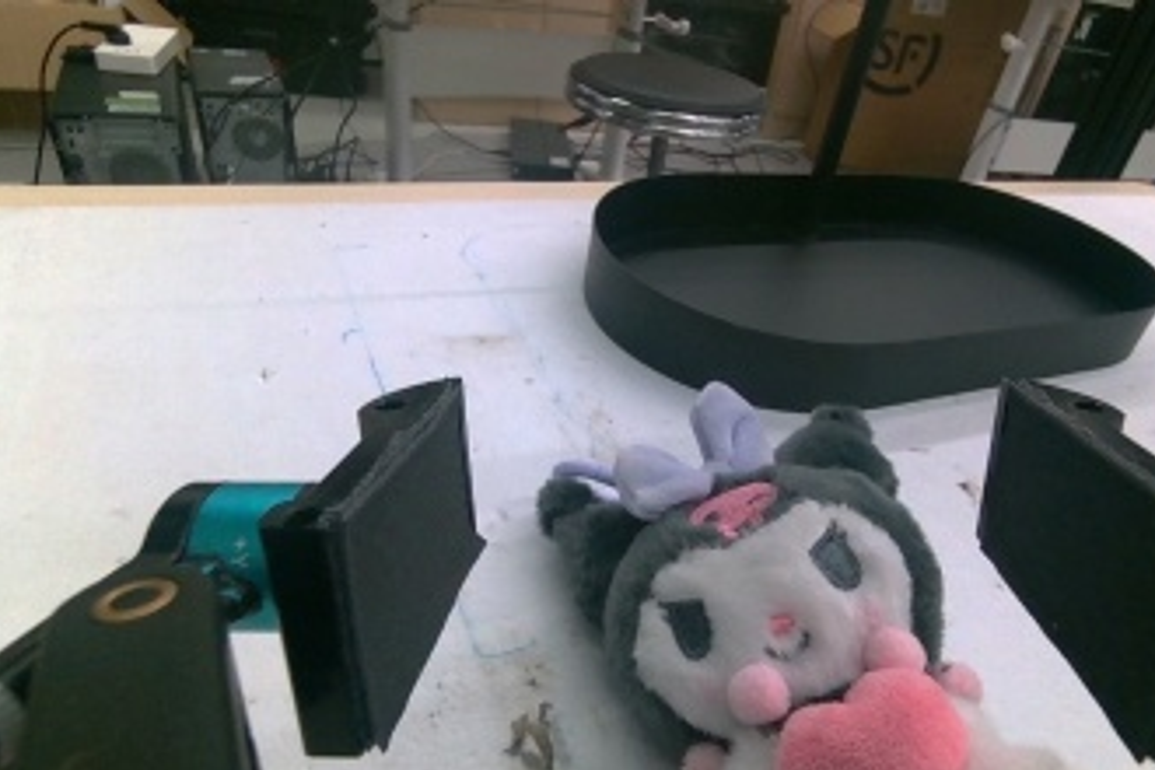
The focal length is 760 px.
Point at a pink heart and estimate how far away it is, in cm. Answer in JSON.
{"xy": [876, 747], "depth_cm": 10.4}
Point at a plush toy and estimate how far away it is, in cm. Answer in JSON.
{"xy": [757, 568], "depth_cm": 13.1}
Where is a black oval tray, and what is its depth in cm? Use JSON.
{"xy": [866, 288], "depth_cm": 37.0}
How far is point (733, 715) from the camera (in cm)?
12.4
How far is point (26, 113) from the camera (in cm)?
176.9
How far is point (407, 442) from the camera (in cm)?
8.5
